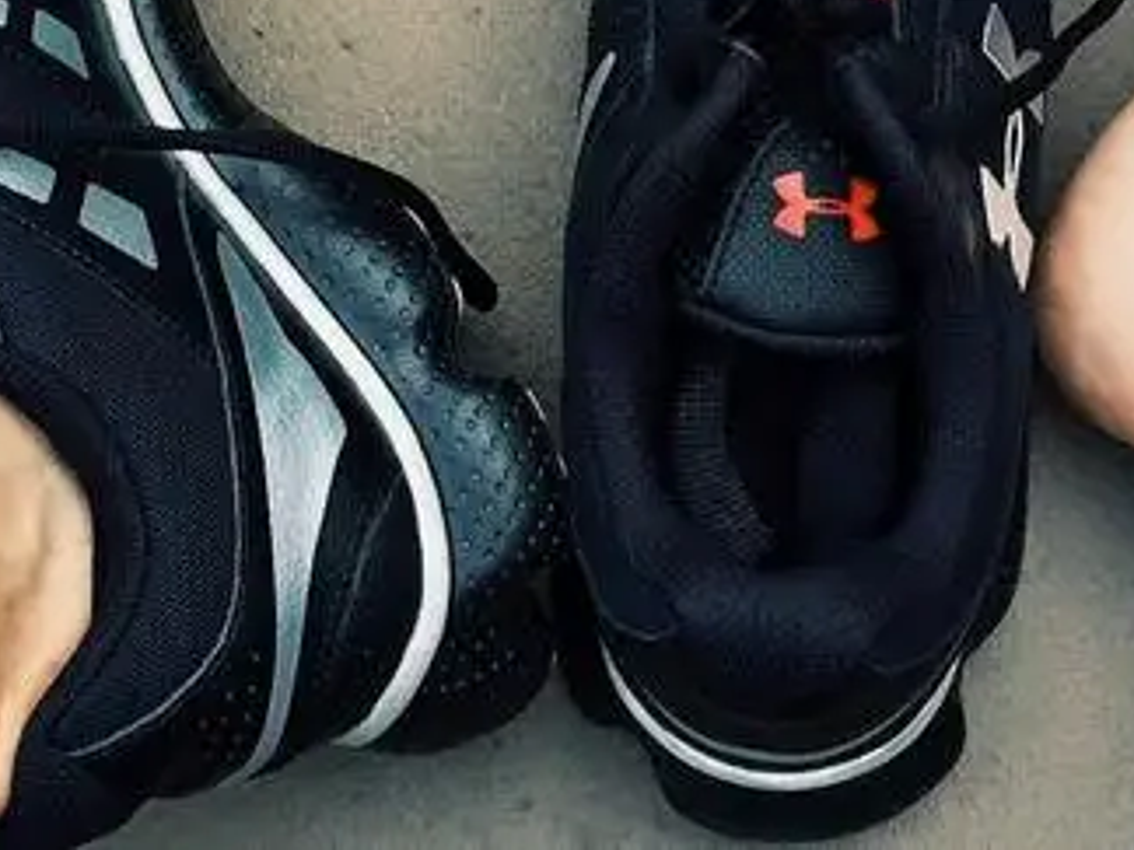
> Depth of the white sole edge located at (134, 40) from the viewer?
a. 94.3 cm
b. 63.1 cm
b. 63.1 cm
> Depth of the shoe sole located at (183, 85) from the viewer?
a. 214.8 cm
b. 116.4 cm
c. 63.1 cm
c. 63.1 cm
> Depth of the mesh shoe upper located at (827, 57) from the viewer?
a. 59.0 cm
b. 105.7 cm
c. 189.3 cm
a. 59.0 cm
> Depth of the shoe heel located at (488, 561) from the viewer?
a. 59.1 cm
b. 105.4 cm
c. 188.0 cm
a. 59.1 cm
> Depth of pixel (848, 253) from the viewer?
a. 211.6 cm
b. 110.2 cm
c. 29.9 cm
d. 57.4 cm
d. 57.4 cm
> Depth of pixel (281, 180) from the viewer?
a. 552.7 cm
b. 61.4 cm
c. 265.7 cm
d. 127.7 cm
b. 61.4 cm
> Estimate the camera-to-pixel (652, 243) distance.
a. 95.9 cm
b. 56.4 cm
b. 56.4 cm
